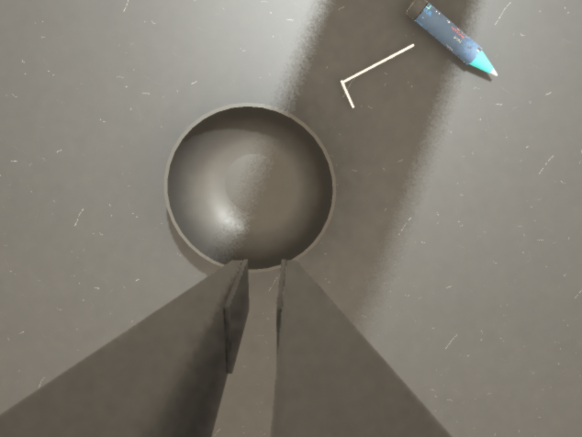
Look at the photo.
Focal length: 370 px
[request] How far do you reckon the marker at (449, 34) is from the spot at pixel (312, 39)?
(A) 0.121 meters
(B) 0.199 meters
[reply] A
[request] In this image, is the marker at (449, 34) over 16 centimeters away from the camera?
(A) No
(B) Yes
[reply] B
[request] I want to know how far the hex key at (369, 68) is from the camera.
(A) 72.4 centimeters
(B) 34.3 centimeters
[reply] B
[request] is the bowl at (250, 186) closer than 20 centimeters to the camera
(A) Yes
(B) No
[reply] B
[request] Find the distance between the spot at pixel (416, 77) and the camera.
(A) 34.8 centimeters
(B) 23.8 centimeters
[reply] A
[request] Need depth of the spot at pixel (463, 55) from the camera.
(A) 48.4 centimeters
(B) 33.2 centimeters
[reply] B
